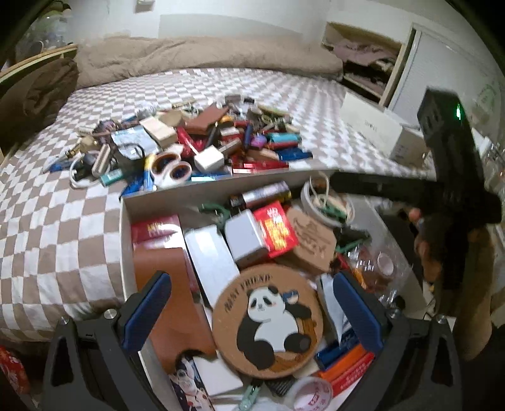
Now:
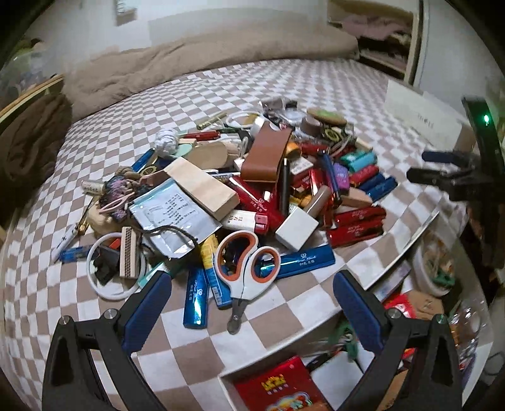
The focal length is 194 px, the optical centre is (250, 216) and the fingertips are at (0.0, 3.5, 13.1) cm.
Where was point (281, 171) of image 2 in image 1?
[211, 129]
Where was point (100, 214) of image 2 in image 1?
[91, 138]
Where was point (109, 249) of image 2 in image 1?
[90, 155]
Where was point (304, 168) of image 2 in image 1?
[232, 133]
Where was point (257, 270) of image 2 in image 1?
[174, 174]
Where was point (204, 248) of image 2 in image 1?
[147, 159]
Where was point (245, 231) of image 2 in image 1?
[174, 153]
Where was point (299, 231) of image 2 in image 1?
[209, 159]
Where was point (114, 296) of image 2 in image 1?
[82, 185]
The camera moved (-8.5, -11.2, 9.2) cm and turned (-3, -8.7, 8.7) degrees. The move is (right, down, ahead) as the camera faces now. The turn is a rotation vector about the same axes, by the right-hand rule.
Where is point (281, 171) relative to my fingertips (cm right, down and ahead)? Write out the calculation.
Same point in image 1: (211, 129)
Lens distortion: too large to triangulate
Depth by eye ~ 23.6 cm
Right of the camera = (x - centre x) * depth / focal length = (281 - 250) * 23.6 / 194 = 3.8 cm
Down from the camera = (y - centre y) * depth / focal length = (171 - 216) * 23.6 / 194 = -5.5 cm
From the fingertips = (right, down, depth) - fingertips = (3.8, -5.5, 23.6) - (0.0, 3.5, 13.1) = (3.8, -9.0, 10.5) cm
Between the fingers? no
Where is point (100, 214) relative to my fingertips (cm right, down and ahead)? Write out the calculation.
Same point in image 1: (91, 138)
Lens distortion: too large to triangulate
Depth by eye ~ 19.9 cm
Right of the camera ~ -19.7 cm
Down from the camera ~ -0.3 cm
From the fingertips = (right, down, depth) - fingertips = (-19.7, -0.3, 19.9) - (0.0, 3.5, 13.1) = (-19.7, -3.8, 6.8) cm
Between the fingers? no
